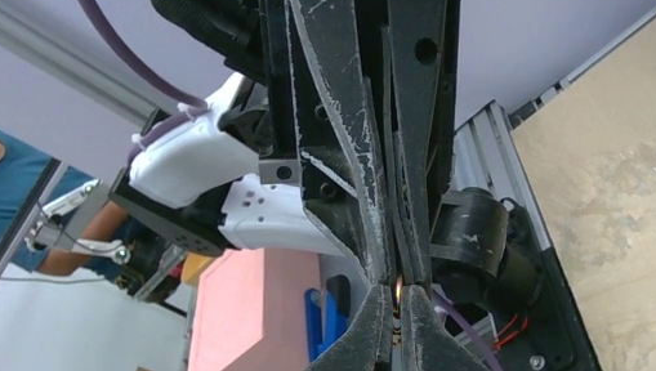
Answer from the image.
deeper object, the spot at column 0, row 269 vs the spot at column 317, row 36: the spot at column 0, row 269
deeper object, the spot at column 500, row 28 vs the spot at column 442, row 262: the spot at column 500, row 28
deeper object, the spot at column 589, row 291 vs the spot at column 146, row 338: the spot at column 146, row 338
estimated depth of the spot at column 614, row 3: 0.635 m
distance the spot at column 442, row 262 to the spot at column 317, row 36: 0.310 m
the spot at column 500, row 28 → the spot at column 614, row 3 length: 0.134 m
